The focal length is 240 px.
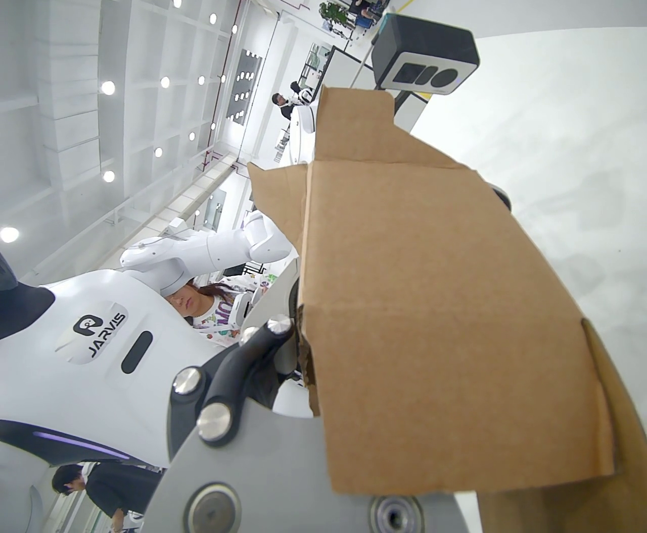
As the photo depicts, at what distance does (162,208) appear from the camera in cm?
561.8

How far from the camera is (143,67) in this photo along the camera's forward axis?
3.932m

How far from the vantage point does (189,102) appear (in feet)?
17.388

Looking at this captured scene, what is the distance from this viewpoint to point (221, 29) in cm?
516.0

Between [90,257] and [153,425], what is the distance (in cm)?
557.6

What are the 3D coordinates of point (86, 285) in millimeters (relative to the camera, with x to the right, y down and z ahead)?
(-386, 58, 374)

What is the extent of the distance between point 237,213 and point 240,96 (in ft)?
9.590

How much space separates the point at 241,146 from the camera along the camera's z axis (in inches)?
246.38

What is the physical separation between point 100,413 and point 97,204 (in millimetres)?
5513

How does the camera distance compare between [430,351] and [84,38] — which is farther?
[84,38]

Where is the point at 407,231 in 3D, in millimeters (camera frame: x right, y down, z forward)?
(29, -7, 80)

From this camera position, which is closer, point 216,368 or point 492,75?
point 216,368

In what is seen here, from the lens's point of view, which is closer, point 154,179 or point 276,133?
point 154,179

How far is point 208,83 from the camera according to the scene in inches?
218.83

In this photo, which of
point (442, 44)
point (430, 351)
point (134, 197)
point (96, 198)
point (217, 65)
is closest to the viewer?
point (430, 351)

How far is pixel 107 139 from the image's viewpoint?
3.974 meters

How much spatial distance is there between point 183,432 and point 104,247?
607.2cm

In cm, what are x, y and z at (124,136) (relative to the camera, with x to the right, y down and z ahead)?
(-345.2, -201.0, 403.2)

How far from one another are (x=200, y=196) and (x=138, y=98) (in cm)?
229.1

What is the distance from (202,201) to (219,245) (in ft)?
19.889

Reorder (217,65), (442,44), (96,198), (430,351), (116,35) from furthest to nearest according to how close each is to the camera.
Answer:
(217,65), (96,198), (116,35), (442,44), (430,351)

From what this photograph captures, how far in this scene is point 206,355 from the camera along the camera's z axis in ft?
1.449

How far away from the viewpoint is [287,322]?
8.2 cm
